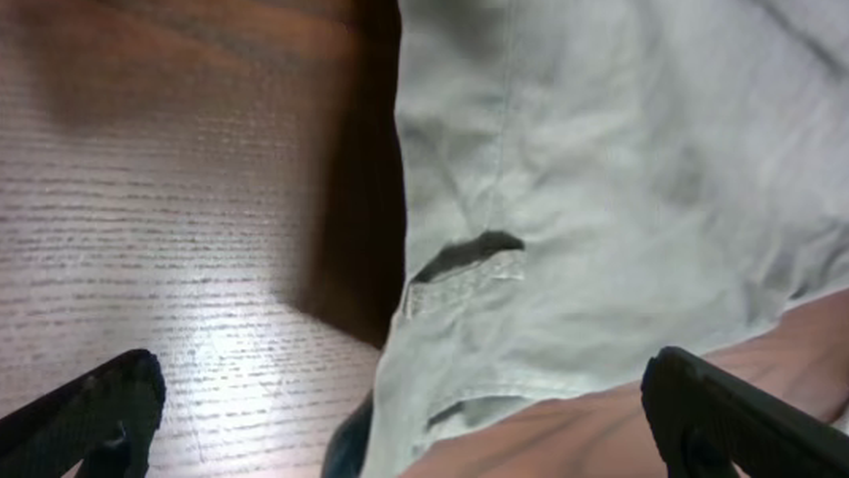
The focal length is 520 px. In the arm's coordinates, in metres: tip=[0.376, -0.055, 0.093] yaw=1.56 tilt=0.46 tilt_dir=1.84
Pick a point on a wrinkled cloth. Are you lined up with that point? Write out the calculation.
Wrinkled cloth: at (653, 111)
Where the gripper would land: (275, 199)
Error right in the picture ~ 0.183 m
Error up in the picture ~ 0.020 m
Picture right, in the arm's axes = (cos(yaw), sin(yaw)) = (cos(1.56), sin(1.56)) = (0.011, 1.000)
Picture up, in the arm's axes = (-sin(yaw), cos(yaw)) = (-1.000, 0.011)
Move = error right * picture right + error up * picture up = 0.183 * (0.011, 1.000) + 0.020 * (-1.000, 0.011) = (-0.018, 0.183) m
New position = tip + move = (0.376, -0.055) + (-0.018, 0.183) = (0.358, 0.128) m
Distance to move = sqrt((-0.018)**2 + 0.183**2) = 0.184 m
Lined up (within 0.02 m)? 0.184 >= 0.02, so no
